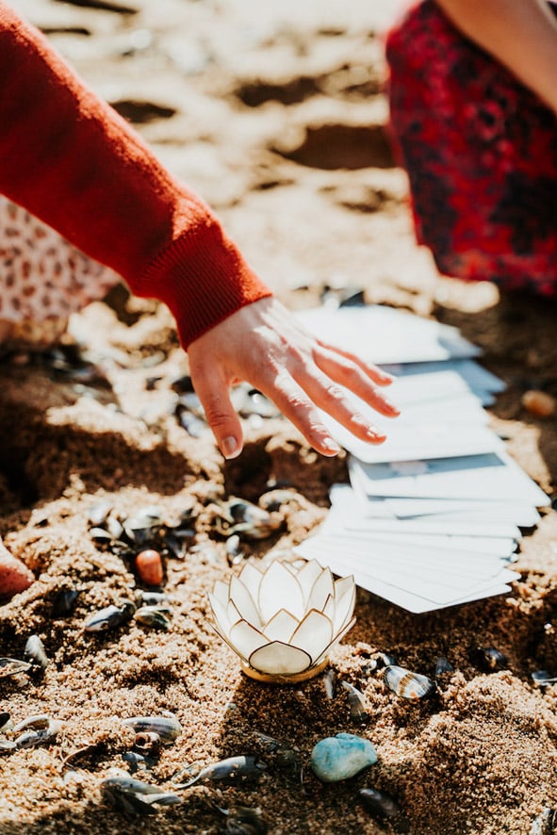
The lotus candle holder at column 283, row 617 is approximately nine centimetres in width.
The real-world length of the mussel shell at column 156, row 727 comes to approximately four centimetres.
The distance of the turquoise pebble at column 341, row 757 from the lotus candle holder at column 283, row 617 is about nine centimetres.
In real life, the turquoise pebble at column 341, row 757 is about four centimetres long.
